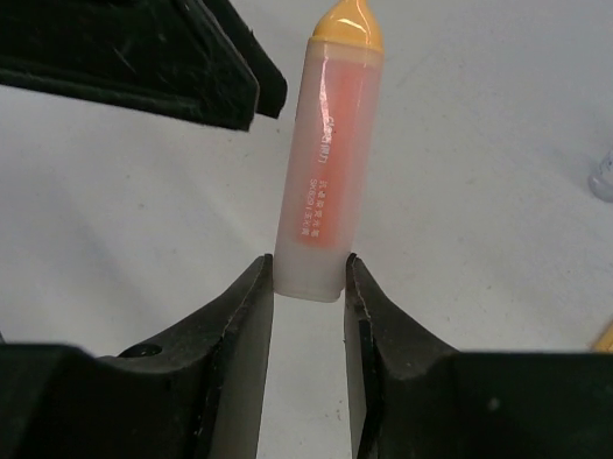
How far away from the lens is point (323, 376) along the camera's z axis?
12.01 inches

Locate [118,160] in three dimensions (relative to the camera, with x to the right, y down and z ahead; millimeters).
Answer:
(-166, -61, 409)

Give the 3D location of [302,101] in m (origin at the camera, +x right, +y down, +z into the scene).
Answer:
(-0.001, -0.038, 0.136)

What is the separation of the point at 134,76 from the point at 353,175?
0.065 meters

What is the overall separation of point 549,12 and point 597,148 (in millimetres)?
170

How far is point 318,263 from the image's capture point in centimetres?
13.7

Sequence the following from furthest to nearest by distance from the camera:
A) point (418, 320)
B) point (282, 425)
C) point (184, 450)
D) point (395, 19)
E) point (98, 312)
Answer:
1. point (395, 19)
2. point (98, 312)
3. point (418, 320)
4. point (282, 425)
5. point (184, 450)

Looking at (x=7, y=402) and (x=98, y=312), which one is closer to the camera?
(x=7, y=402)

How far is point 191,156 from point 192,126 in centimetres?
3.4

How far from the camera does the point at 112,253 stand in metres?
0.366

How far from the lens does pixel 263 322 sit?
0.390 feet

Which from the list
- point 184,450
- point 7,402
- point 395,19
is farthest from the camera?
point 395,19

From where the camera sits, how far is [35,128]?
1.435 feet

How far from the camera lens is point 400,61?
1.402 ft

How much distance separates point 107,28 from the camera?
10.0 centimetres

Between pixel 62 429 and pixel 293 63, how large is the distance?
0.440 meters

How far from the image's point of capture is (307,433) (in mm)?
291

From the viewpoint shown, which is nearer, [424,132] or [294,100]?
[424,132]

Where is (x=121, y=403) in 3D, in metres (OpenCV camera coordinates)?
(-0.018, 0.017, 0.046)

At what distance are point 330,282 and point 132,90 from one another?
75 millimetres

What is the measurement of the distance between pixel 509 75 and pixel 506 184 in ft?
0.397

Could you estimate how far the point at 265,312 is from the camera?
0.121 meters

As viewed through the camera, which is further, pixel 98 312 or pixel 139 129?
pixel 139 129
